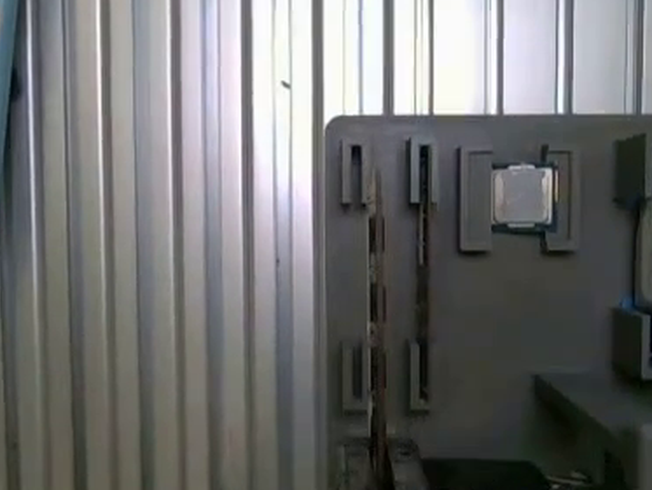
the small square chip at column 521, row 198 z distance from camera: 375 mm
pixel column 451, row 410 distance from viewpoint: 385 mm
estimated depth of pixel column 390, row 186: 379 mm
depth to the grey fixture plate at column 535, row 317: 385 mm
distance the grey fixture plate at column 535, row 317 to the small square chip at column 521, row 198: 67 mm
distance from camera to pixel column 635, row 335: 356 mm
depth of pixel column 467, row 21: 389 mm
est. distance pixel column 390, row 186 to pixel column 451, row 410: 130 mm
